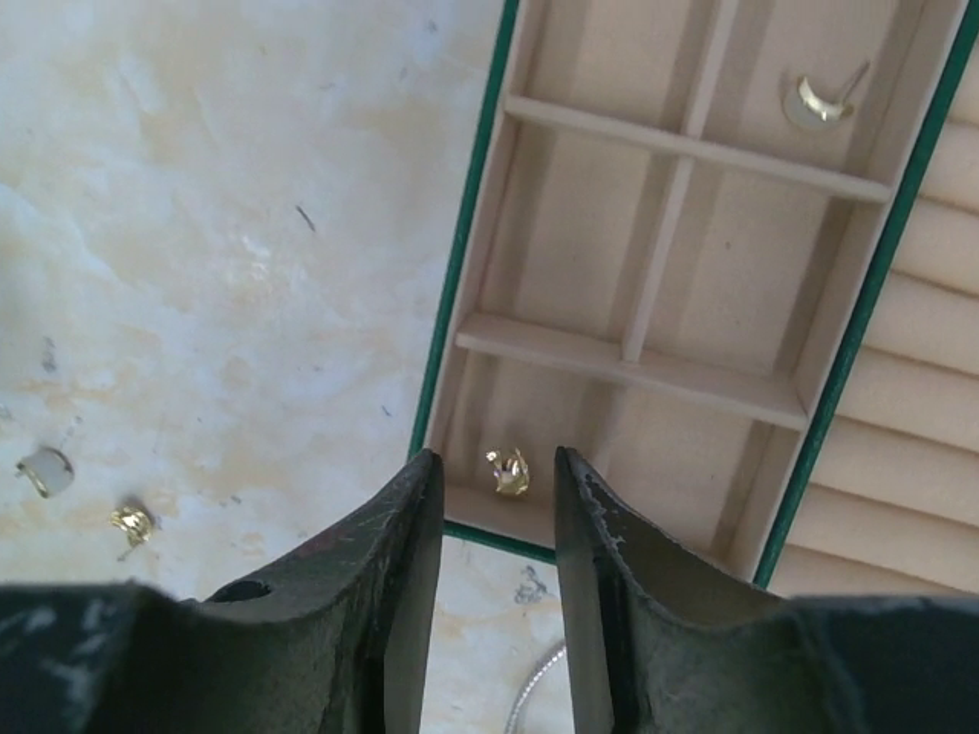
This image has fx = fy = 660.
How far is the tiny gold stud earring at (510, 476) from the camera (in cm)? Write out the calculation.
Real size ≈ 1.3 cm
Edges: (502, 450), (517, 496)
Size in the image = √((517 − 502)² + (496 − 450)²) = 48 px
Depth = focal length × real size ÷ size in the image = 660 × 1.3 ÷ 48 = 17.9 cm
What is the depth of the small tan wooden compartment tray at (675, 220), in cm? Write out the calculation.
Real size ≈ 8.5 cm
Edges: (464, 213), (856, 294)
Size in the image = √((856 − 464)² + (294 − 213)²) = 400 px
Depth = focal length × real size ÷ size in the image = 660 × 8.5 ÷ 400 = 14.0 cm
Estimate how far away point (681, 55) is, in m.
0.150
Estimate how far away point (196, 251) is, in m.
0.177
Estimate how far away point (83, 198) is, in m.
0.178
